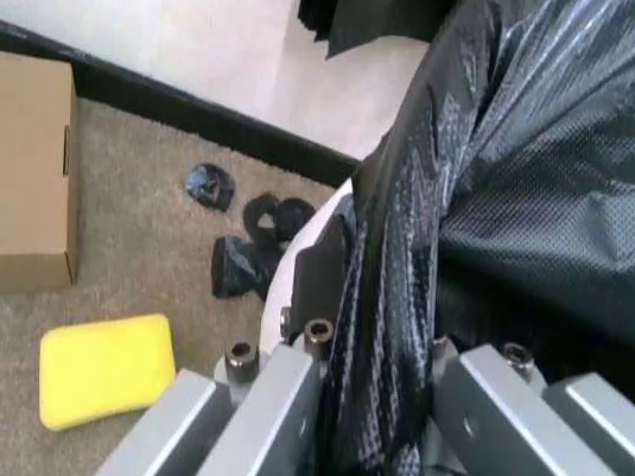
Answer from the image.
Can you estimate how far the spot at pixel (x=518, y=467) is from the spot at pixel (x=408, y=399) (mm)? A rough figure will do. Around 25 millimeters.
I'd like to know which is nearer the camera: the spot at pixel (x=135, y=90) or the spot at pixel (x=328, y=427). The spot at pixel (x=328, y=427) is closer.
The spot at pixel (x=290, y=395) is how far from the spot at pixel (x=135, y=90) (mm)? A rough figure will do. My estimate is 497 millimeters.
